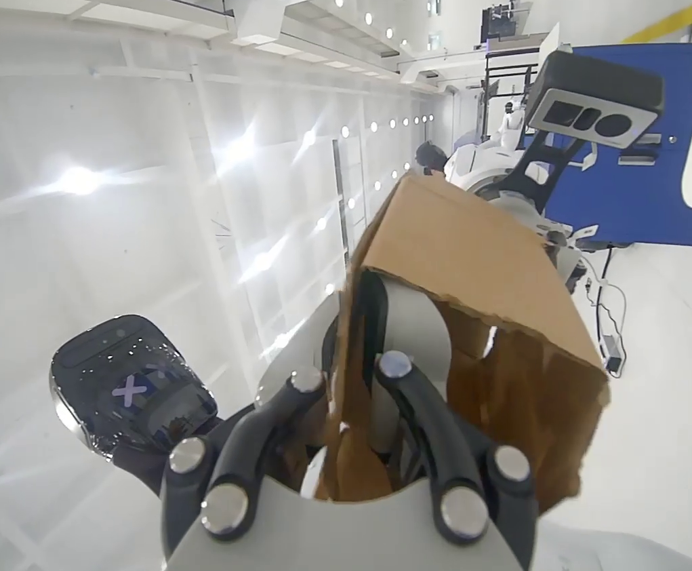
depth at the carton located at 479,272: 12.8 cm
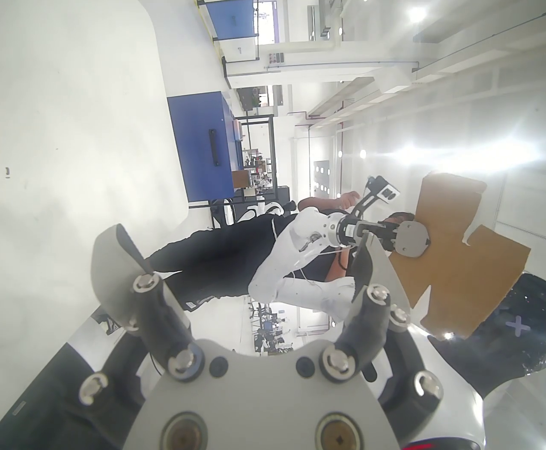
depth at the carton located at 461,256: 28.5 cm
